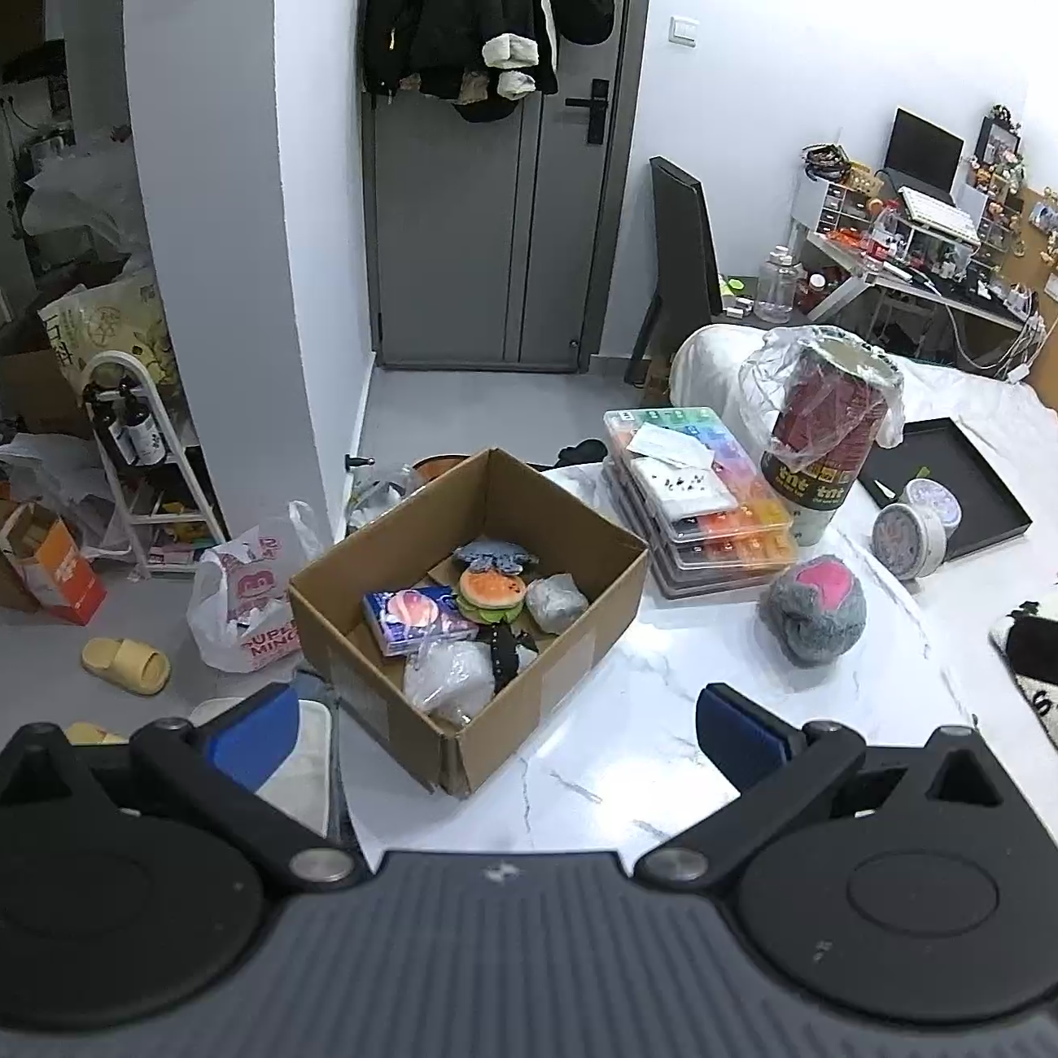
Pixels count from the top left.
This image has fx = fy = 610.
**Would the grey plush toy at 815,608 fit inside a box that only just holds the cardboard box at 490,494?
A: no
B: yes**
B

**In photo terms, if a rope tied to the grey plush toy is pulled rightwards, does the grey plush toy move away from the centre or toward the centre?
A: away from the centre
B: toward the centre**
A

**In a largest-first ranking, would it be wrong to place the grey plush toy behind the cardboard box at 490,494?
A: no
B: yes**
A

